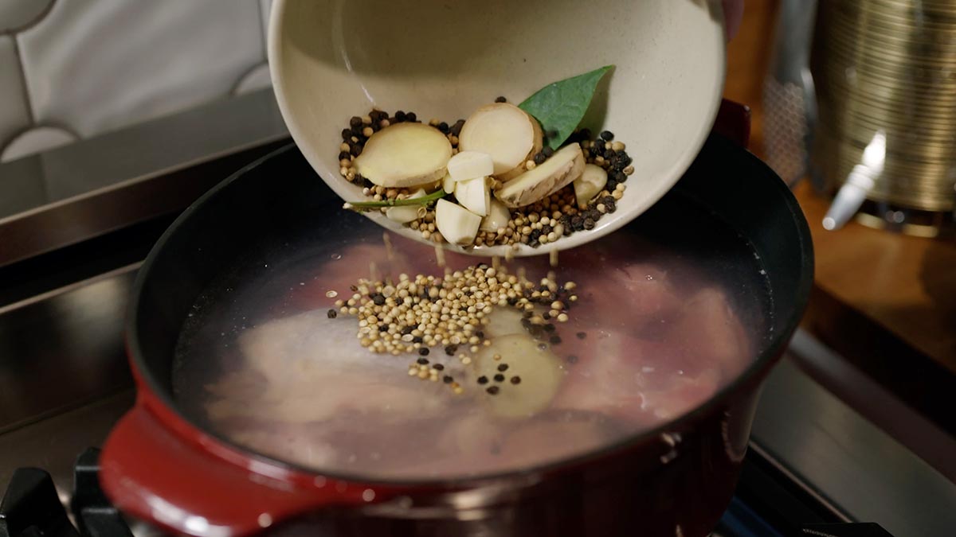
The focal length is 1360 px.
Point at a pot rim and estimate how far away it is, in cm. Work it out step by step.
Pixel: (455, 483)
Edges: (139, 387), (785, 344)
Apparent size = √((785 - 139)² + (387 - 344)²) = 647 px
Real size ≈ 23.6 cm
Depth = focal length × real size / apparent size = 1360 × 23.6 / 647 = 49.6 cm
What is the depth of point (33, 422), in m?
0.693
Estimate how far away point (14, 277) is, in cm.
68.3
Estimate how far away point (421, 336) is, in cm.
60.6
